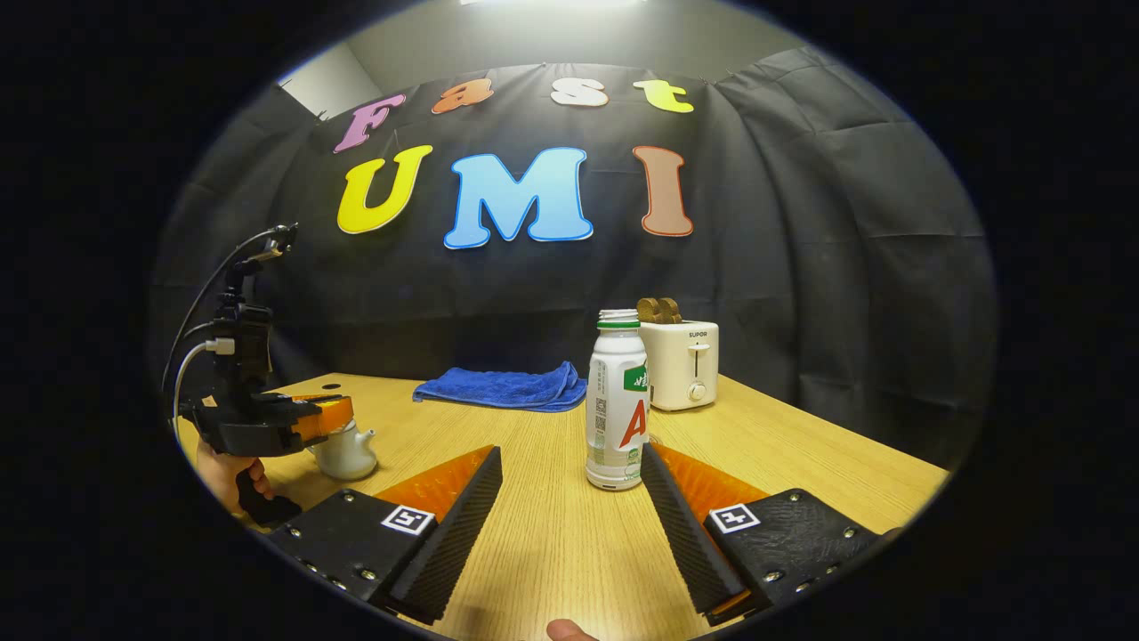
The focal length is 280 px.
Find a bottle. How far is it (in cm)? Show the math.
Position in the image: (618, 361)
Edge pixels: (586, 399), (648, 399)
Size in pixels = 648 - 586 = 62 px
Real size ≈ 5.7 cm
Distance = focal length · real size / size in pixels = 280 · 5.7 / 62 = 25.7 cm
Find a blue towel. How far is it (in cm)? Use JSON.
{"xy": [544, 393], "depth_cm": 50.3}
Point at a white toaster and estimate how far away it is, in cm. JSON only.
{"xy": [682, 344], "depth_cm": 42.9}
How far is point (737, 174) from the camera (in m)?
0.621
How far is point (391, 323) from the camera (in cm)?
62.3
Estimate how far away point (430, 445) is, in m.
0.326
